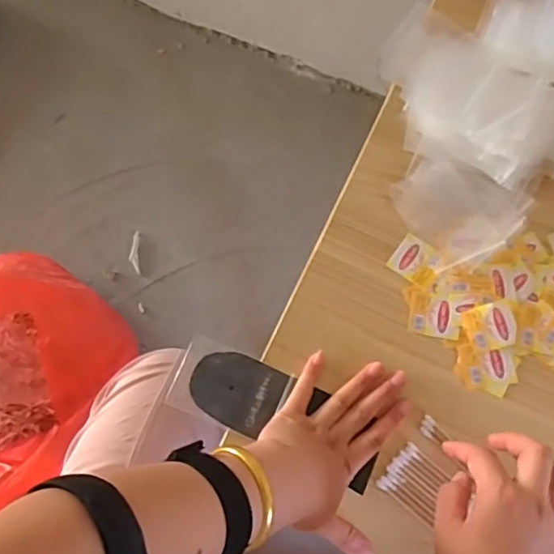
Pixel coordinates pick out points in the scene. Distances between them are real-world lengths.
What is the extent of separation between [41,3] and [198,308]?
67.6cm

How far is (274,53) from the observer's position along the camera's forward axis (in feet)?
3.876

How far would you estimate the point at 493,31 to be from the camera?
2.012ft

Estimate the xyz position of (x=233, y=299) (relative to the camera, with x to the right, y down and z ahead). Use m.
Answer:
(-0.078, 0.040, 1.029)

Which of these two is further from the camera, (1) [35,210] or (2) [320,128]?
(2) [320,128]

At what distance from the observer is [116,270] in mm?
1023

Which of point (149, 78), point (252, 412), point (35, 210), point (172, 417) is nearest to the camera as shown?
point (252, 412)

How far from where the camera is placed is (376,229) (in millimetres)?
558

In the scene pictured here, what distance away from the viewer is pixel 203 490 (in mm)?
317

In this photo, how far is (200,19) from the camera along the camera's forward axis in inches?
46.66

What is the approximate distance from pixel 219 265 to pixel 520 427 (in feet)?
2.098

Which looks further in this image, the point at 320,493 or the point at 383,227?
the point at 383,227

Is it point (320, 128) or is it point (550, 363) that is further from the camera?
point (320, 128)

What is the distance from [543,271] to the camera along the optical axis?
0.555m

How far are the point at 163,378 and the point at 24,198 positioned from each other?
1.966 feet

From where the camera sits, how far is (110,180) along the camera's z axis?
1.055 meters

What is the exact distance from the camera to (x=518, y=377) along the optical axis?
1.719 ft

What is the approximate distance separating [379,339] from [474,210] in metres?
0.147

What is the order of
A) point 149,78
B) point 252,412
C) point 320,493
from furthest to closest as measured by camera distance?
1. point 149,78
2. point 252,412
3. point 320,493

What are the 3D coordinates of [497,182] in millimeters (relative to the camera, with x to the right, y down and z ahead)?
(193, -81, 569)

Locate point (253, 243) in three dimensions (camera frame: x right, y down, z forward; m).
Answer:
(-0.046, -0.059, 1.083)

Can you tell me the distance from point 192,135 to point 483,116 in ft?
2.160

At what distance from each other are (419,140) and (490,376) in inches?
8.90
